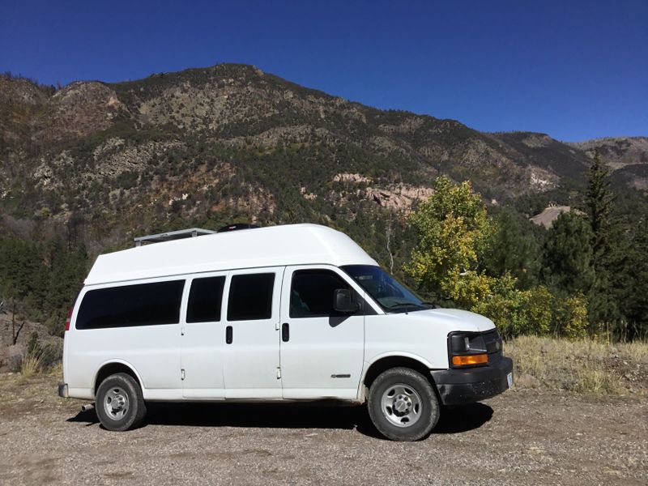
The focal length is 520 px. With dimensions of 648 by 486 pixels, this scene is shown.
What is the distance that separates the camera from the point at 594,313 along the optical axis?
2862 centimetres

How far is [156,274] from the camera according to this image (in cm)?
740

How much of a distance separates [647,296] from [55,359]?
38.5 meters

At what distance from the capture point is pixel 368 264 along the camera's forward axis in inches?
266

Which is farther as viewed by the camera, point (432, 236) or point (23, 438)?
point (432, 236)

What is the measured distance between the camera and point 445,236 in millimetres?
17125

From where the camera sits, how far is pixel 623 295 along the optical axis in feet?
124

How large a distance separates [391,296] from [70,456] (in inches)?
164

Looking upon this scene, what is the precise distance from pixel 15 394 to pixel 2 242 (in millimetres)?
69552

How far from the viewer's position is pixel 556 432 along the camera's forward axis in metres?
5.74

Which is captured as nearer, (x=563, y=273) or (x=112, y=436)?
(x=112, y=436)

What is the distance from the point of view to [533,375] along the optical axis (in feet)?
28.6

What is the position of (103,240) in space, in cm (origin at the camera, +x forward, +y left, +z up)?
(7769, 3314, 30)

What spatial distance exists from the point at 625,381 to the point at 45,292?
58443 mm

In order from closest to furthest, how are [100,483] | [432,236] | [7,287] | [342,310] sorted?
[100,483]
[342,310]
[432,236]
[7,287]

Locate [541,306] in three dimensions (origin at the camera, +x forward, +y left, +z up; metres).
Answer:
(23.23, -9.76, -2.85)

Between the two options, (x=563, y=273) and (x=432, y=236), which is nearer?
(x=432, y=236)

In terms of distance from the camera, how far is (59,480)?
16.6ft

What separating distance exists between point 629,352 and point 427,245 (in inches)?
353

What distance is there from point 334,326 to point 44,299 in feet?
187

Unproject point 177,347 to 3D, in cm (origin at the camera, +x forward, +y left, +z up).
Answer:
(688, 194, -139)

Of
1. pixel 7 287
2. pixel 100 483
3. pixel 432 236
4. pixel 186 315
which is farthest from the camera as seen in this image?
pixel 7 287

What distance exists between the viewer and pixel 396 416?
5.75 meters
